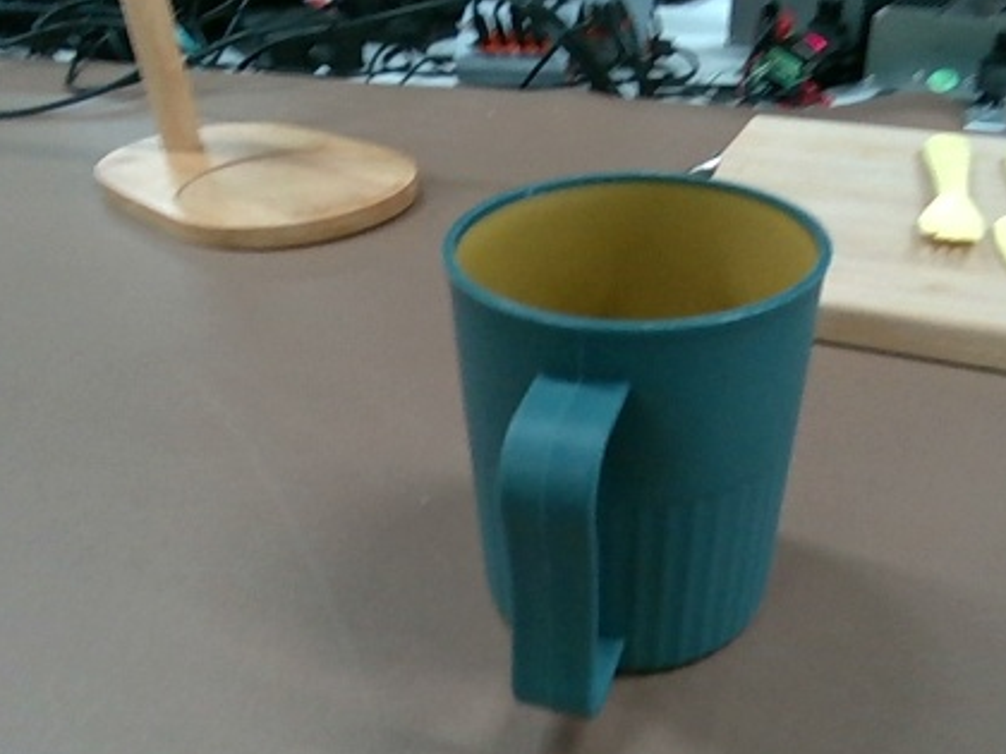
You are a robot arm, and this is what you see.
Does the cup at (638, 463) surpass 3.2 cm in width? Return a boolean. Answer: True
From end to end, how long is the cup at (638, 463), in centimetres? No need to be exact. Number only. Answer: 12
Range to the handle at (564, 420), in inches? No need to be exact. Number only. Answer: 7
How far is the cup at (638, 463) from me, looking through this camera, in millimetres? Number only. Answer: 186
